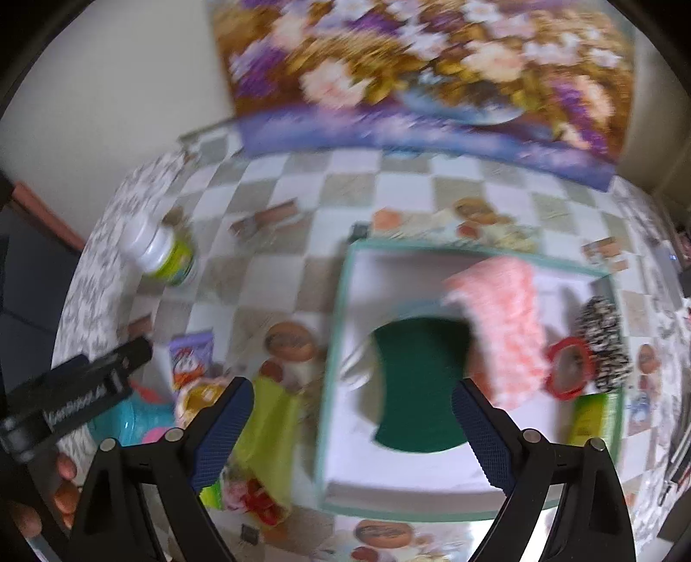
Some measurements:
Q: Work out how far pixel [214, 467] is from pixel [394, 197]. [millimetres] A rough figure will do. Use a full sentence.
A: distance from pixel [214, 467] to pixel [394, 197] is roughly 291 mm
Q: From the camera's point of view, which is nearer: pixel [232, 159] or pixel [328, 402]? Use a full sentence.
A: Comparing pixel [232, 159] and pixel [328, 402], the smaller distance from the camera belongs to pixel [328, 402].
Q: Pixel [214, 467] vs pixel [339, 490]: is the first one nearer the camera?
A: Yes
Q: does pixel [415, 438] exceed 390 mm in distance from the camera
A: No
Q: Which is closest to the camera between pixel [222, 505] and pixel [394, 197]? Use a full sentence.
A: Looking at pixel [222, 505] and pixel [394, 197], the camera sits closer to pixel [222, 505].
